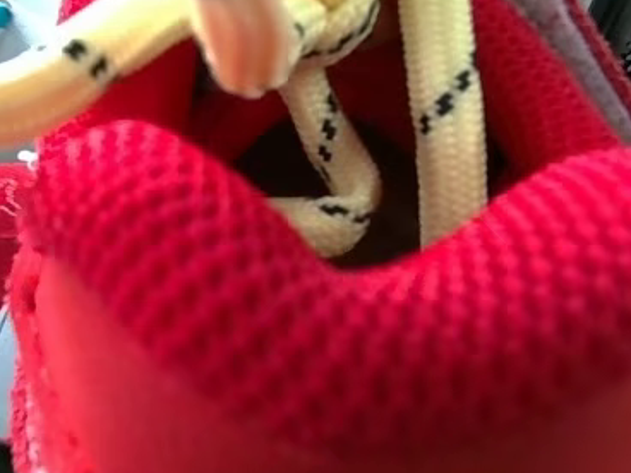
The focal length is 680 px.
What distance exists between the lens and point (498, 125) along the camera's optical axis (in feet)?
0.211

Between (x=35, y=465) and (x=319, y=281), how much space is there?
0.031m

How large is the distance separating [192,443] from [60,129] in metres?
0.029

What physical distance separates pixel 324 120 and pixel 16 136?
0.091 feet

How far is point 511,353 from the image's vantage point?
50 millimetres

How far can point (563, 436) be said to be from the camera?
2.06 inches

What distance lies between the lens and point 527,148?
63 mm

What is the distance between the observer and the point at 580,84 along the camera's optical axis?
64mm

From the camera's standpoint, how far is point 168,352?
0.049m

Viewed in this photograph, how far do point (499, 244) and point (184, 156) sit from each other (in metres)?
0.025

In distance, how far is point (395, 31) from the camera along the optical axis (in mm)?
65

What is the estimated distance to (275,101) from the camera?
0.217 ft

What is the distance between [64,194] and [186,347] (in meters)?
0.015

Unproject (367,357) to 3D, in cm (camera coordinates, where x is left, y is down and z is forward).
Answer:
(-0.4, 0.9, 5.0)

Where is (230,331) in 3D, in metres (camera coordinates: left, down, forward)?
(0.006, 0.007, 0.049)

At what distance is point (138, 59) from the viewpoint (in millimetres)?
58

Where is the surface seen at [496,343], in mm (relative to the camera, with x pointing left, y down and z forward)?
(-13, 8, 50)
